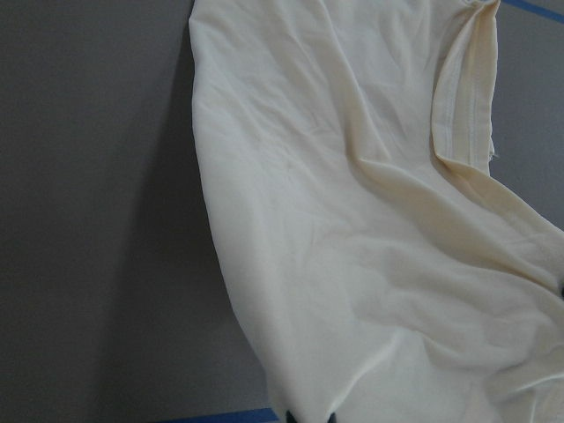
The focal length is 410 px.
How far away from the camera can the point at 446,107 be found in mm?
387

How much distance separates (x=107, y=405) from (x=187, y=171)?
164 mm

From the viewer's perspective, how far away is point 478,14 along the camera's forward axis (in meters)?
0.40

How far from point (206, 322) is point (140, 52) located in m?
0.20

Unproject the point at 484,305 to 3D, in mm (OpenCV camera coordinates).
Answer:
(186, 84, 378)

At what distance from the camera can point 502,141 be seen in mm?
417

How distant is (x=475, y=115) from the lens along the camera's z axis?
1.300ft

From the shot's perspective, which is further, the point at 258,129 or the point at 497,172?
the point at 497,172

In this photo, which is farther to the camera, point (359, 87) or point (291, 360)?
point (359, 87)

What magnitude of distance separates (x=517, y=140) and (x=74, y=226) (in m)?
0.42

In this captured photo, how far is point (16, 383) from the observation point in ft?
0.81

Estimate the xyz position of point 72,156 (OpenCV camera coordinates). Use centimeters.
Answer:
(-13.7, -3.8, 26.7)

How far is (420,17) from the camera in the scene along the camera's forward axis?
38.3 centimetres

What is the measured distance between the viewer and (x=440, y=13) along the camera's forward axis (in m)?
0.39

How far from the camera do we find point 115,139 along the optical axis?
277mm

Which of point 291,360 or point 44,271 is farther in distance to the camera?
point 44,271

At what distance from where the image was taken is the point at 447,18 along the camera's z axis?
39.6 centimetres

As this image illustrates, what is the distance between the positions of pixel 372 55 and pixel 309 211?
15.0 centimetres

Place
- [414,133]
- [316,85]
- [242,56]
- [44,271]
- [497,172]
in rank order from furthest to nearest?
[497,172]
[414,133]
[316,85]
[242,56]
[44,271]

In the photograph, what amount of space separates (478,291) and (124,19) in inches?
14.56

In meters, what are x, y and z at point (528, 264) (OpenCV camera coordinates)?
(0.244, 0.051, 0.406)

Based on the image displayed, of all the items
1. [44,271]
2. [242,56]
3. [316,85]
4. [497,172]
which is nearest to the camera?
[44,271]

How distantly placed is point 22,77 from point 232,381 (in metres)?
0.25
